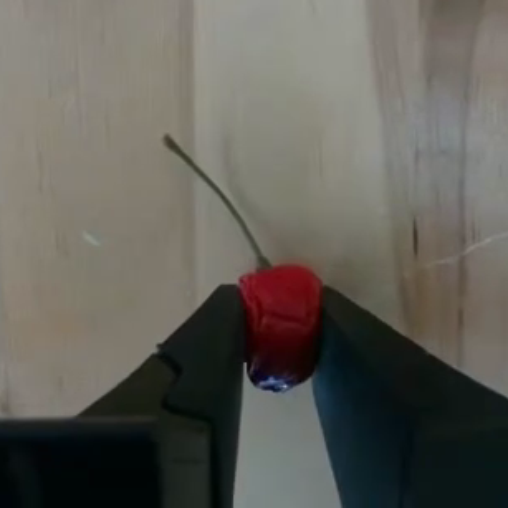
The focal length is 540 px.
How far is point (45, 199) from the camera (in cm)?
11.7
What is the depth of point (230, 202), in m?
0.112
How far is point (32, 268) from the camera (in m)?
0.119
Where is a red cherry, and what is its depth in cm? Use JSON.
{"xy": [278, 320], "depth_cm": 9.6}
